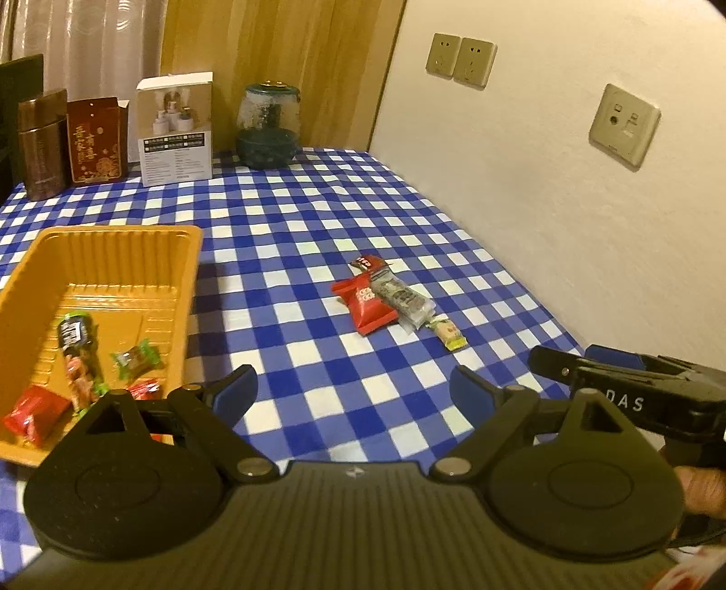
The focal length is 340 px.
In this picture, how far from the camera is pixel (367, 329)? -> That's 34.6cm.
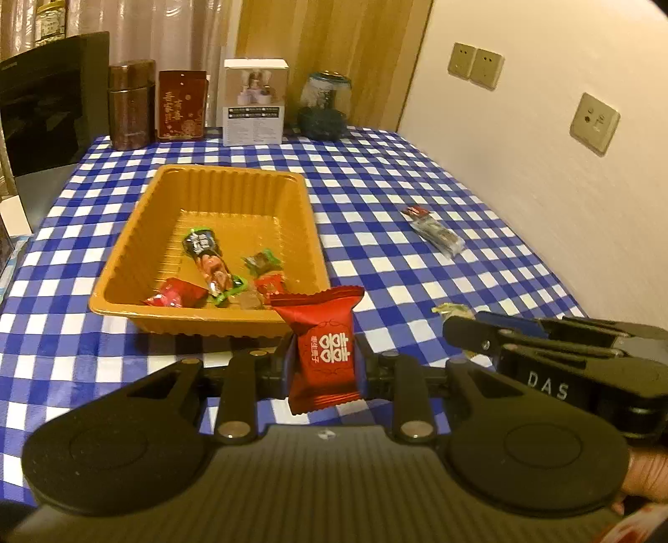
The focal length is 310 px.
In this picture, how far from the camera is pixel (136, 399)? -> That's 6.3cm.
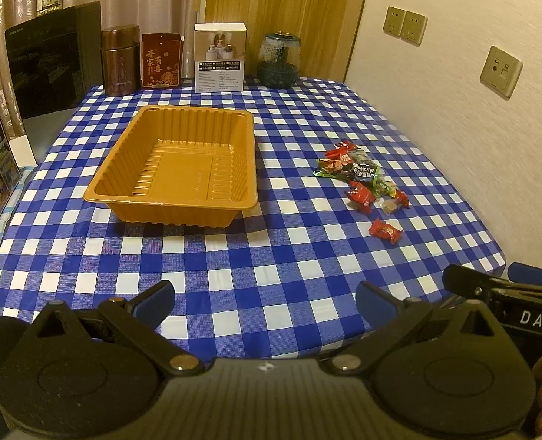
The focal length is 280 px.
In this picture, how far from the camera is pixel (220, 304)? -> That's 28.8cm.
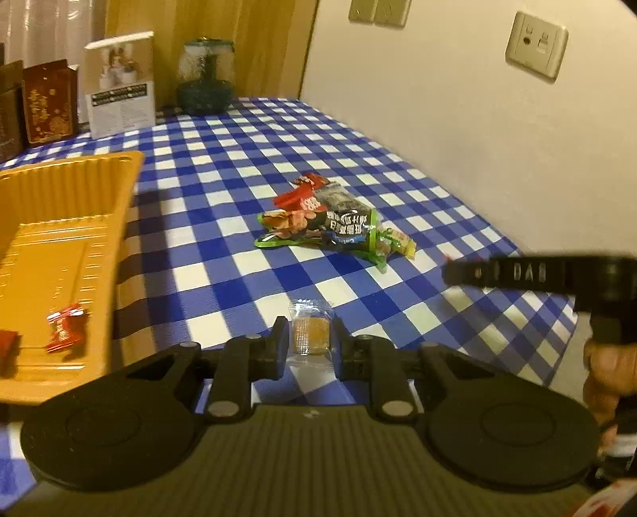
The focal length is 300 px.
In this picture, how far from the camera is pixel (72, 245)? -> That's 23.3cm.
